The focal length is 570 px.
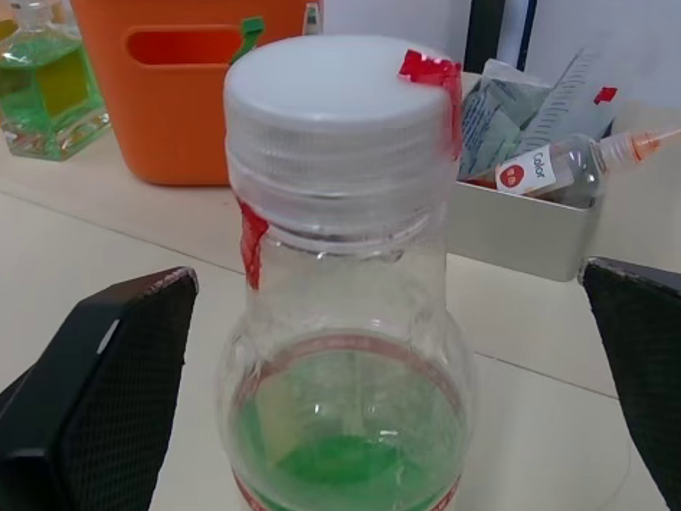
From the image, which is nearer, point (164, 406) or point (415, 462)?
point (164, 406)

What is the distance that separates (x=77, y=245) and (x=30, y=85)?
0.512 ft

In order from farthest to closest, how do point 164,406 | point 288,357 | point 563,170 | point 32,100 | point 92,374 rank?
1. point 32,100
2. point 563,170
3. point 288,357
4. point 164,406
5. point 92,374

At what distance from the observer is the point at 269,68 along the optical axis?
8.3cm

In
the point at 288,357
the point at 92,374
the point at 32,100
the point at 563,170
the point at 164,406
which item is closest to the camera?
the point at 92,374

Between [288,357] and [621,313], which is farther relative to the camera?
[288,357]

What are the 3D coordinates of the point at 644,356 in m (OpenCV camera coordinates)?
(0.045, 0.015, 0.083)

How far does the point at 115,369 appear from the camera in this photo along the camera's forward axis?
0.067 metres

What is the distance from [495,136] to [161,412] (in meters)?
0.392

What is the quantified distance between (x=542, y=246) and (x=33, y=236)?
13.16 inches

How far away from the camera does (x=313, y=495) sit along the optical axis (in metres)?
0.117

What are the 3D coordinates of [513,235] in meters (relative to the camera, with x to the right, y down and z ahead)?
(0.103, -0.012, 0.339)

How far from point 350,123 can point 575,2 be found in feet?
2.433

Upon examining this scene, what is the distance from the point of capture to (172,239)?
0.381 metres

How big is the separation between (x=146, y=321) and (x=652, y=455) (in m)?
0.075

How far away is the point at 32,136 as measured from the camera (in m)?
0.458

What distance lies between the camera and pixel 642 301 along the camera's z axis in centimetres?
8.3

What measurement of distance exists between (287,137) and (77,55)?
0.476 meters

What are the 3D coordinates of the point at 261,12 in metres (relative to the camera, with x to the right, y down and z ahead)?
(-0.049, -0.152, 0.347)

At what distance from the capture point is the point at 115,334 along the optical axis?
0.223 ft

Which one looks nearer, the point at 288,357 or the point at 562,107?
the point at 288,357

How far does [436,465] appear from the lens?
12.1cm

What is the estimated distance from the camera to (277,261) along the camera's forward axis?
0.089 meters
